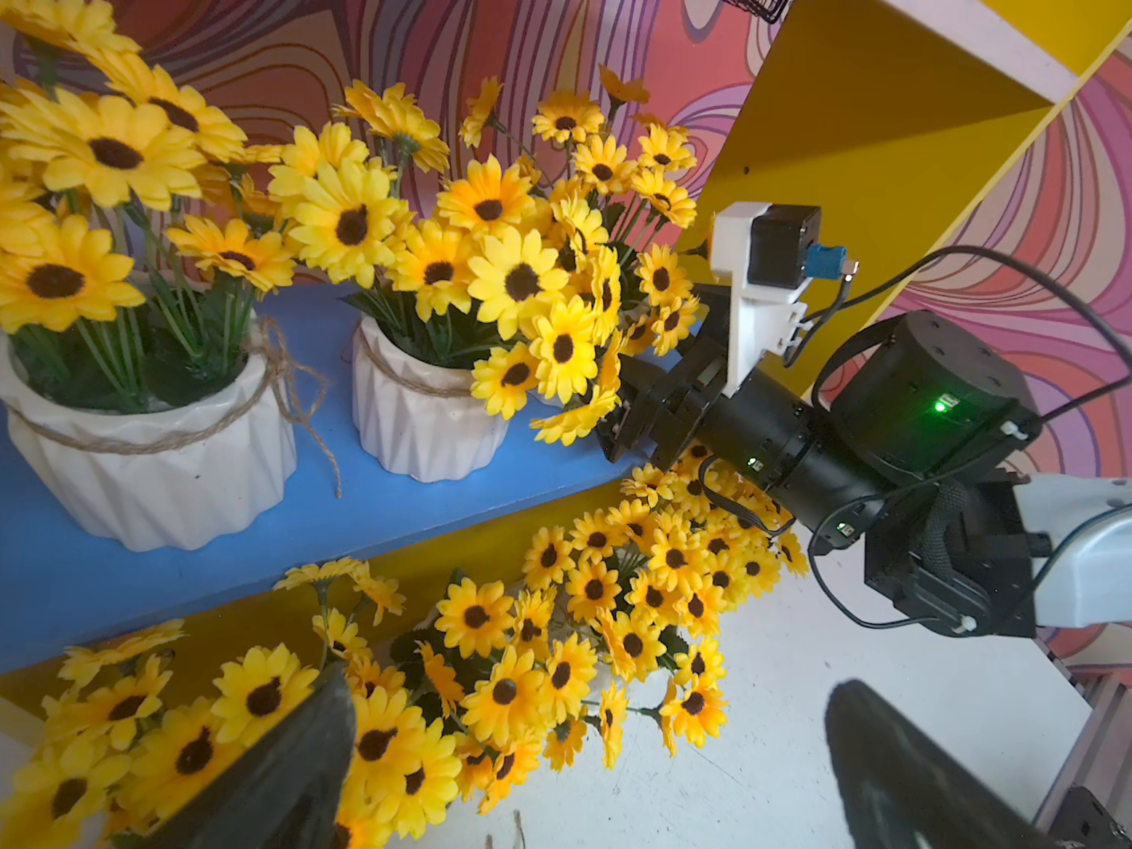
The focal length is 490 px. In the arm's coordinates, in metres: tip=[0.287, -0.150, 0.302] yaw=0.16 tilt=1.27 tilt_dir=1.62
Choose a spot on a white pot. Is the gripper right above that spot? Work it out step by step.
White pot: at (432, 438)
Spot straight below the gripper: (460, 828)
Gap right in the picture ≈ -0.048 m
Gap up in the picture ≈ 0.146 m
Picture right, in the arm's axes = (cos(yaw), sin(yaw)) = (cos(0.16), sin(0.16)) = (0.987, 0.159)
Picture up, in the arm's axes = (-sin(yaw), cos(yaw)) = (-0.159, 0.987)
Move = gap right * picture right + gap up * picture up = -0.048 * (0.987, 0.159) + 0.146 * (-0.159, 0.987) = (-0.071, 0.136) m
Goal = tip + move = (0.287, -0.150) + (-0.071, 0.136) = (0.216, -0.014) m
Length of the move = sqrt((-0.071)^2 + 0.136^2) = 0.153 m
Lined up (within 0.02 m)? 0.153 >= 0.02, so no
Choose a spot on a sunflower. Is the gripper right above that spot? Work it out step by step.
Sunflower: at (475, 620)
Spot straight below the gripper: (460, 828)
Gap right in the picture ≈ -0.008 m, after correcting for the viewing angle (in raw pixels, the point is right of the landing spot)
Gap up in the picture ≈ 0.076 m
Picture right, in the arm's axes = (cos(yaw), sin(yaw)) = (cos(0.16), sin(0.16)) = (0.987, 0.159)
Picture up, in the arm's axes = (-sin(yaw), cos(yaw)) = (-0.159, 0.987)
Move = gap right * picture right + gap up * picture up = -0.008 * (0.987, 0.159) + 0.076 * (-0.159, 0.987) = (-0.020, 0.074) m
Goal = tip + move = (0.287, -0.150) + (-0.020, 0.074) = (0.267, -0.076) m
Length of the move = sqrt((-0.020)^2 + 0.074^2) = 0.077 m
Lined up (within 0.02 m)? 0.077 >= 0.02, so no
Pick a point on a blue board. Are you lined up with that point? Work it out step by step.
Blue board: at (62, 590)
Spot straight below the gripper: (460, 828)
Gap right in the picture ≈ -0.173 m
Gap up in the picture ≈ 0.064 m
Picture right, in the arm's axes = (cos(yaw), sin(yaw)) = (cos(0.16), sin(0.16)) = (0.987, 0.159)
Picture up, in the arm's axes = (-sin(yaw), cos(yaw)) = (-0.159, 0.987)
Move = gap right * picture right + gap up * picture up = -0.173 * (0.987, 0.159) + 0.064 * (-0.159, 0.987) = (-0.181, 0.036) m
Goal = tip + move = (0.287, -0.150) + (-0.181, 0.036) = (0.106, -0.114) m
Length of the move = sqrt((-0.181)^2 + 0.036^2) = 0.185 m
Lined up (within 0.02 m)? 0.185 >= 0.02, so no
